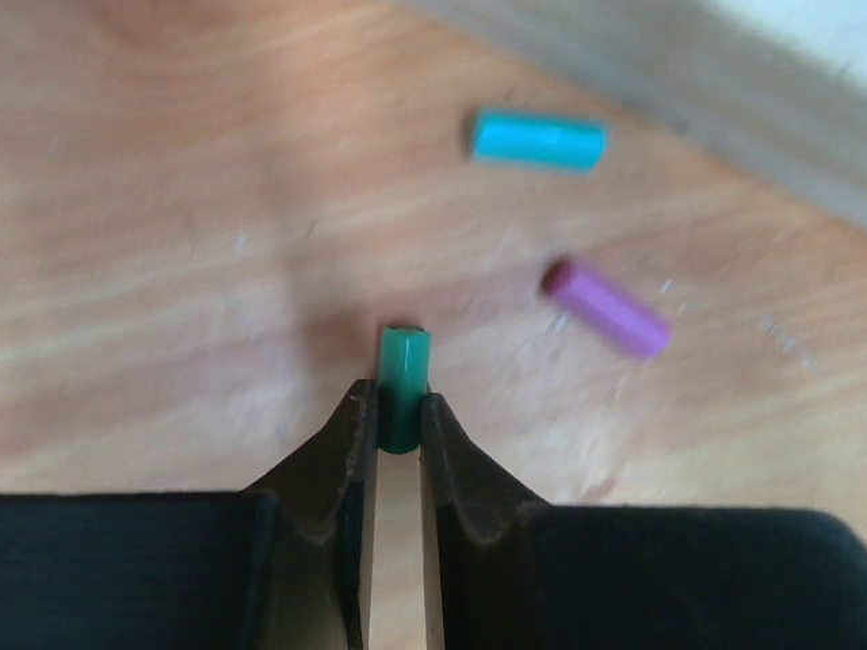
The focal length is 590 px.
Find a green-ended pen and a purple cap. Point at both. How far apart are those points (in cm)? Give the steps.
Green-ended pen: pixel (404, 351), depth ≈ 13.8 cm
Purple cap: pixel (575, 285), depth ≈ 14.3 cm
Offset in the image plane ≈ 4.5 cm
Depth offset = 14.3 - 13.8 = 0.5 cm
Straight-line distance = √(offset in the image plane² + depth offset²) = √(4.5² + 0.5²) = 4.5 cm
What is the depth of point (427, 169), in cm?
14.6
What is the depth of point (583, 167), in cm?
14.2
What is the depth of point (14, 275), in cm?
14.3
